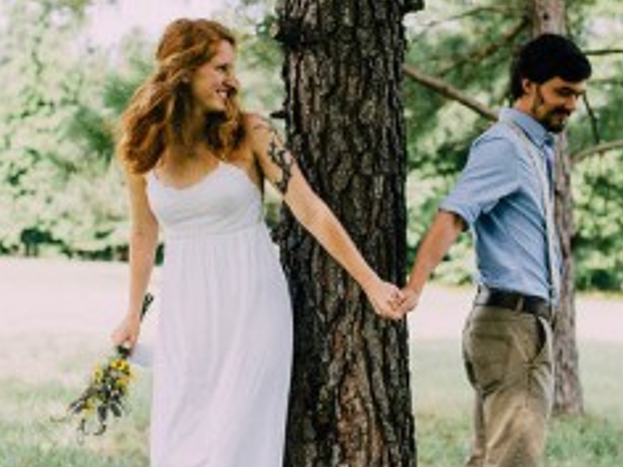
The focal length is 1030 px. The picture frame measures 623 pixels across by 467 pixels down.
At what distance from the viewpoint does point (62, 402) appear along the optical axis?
8681 mm

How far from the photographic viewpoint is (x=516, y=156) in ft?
11.1

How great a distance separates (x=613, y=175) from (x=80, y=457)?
29.5m

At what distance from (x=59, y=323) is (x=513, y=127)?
1640cm

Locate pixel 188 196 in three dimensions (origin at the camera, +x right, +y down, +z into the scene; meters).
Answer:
(-0.39, -0.12, 3.29)

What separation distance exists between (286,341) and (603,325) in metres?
21.8

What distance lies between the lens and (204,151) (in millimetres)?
3281

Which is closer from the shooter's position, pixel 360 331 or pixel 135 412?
pixel 360 331

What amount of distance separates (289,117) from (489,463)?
130cm

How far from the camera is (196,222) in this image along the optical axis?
3306mm

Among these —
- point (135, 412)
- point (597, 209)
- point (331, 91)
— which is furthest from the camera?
point (597, 209)

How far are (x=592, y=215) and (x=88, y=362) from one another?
24.7 metres

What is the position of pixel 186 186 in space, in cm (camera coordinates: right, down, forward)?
(-40, -15, 331)

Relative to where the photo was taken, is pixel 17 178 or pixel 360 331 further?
pixel 17 178

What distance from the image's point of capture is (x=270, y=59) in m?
8.11

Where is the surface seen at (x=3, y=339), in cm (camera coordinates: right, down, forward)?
(-458, 157, 1526)

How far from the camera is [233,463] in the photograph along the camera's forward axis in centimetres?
314

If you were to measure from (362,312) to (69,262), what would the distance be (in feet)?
110

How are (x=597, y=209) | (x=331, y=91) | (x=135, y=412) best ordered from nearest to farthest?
(x=331, y=91) → (x=135, y=412) → (x=597, y=209)

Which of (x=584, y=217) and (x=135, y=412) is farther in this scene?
(x=584, y=217)

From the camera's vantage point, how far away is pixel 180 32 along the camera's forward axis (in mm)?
3279

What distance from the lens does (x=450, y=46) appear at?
9.21 metres

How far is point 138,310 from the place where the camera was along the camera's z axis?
3.58 meters
